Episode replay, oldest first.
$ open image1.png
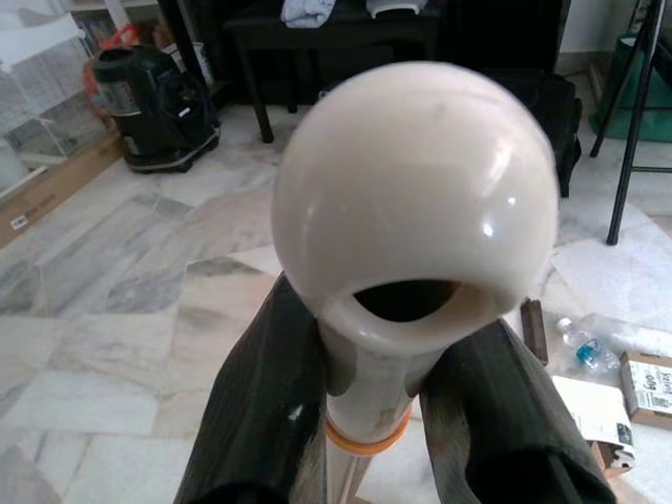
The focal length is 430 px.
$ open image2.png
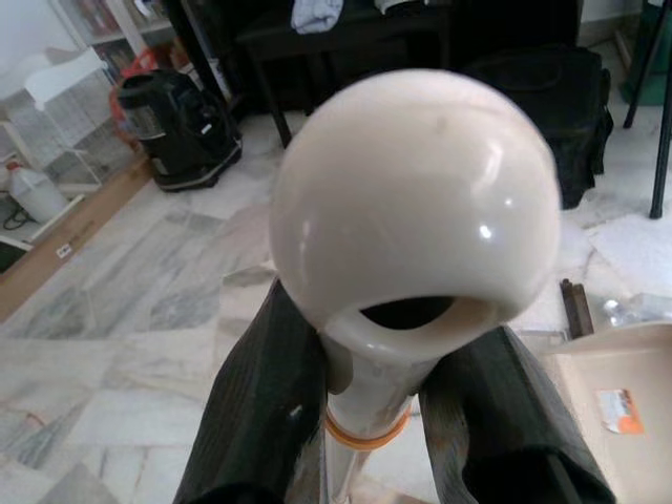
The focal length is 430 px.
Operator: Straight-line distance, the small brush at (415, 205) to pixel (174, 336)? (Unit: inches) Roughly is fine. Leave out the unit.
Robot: 45
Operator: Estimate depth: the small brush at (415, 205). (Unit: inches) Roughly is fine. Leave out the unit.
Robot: 2
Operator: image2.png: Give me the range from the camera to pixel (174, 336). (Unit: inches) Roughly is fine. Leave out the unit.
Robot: 42
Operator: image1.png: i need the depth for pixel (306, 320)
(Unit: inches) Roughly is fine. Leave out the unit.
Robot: 3
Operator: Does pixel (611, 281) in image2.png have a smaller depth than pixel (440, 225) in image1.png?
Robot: no
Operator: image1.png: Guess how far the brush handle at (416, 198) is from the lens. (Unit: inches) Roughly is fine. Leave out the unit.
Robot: 2
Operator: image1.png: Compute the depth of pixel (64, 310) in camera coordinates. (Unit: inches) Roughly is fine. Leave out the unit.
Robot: 43
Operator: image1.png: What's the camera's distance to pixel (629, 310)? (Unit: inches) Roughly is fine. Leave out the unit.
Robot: 35
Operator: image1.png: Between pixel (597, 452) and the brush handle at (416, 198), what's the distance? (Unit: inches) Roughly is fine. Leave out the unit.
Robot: 31
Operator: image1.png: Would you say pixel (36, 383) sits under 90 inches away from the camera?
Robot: yes
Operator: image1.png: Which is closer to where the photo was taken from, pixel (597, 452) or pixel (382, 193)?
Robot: pixel (382, 193)
